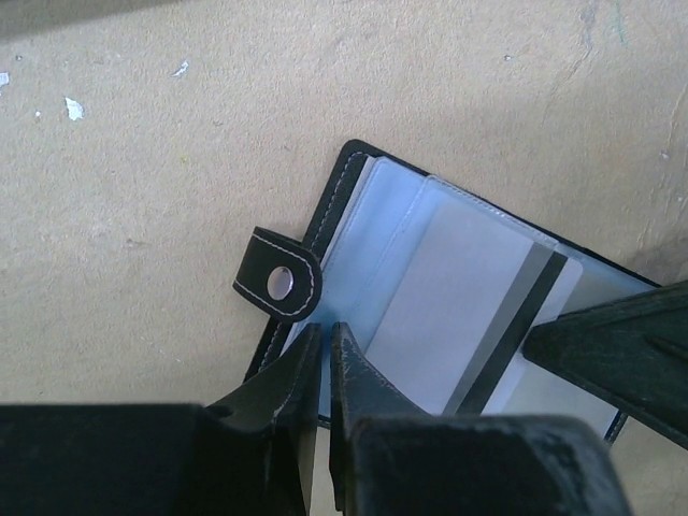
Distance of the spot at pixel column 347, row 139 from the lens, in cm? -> 15.0 centimetres or so.
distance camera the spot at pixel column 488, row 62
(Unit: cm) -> Somewhere near 15.5 centimetres.
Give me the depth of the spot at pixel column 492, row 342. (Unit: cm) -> The spot at pixel column 492, row 342 sits about 16.0 centimetres away.
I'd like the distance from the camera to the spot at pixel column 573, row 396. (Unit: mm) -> Its depth is about 170 millimetres.
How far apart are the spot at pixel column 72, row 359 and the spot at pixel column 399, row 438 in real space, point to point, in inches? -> My estimate is 6.0 inches.
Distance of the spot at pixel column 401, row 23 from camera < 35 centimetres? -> Yes
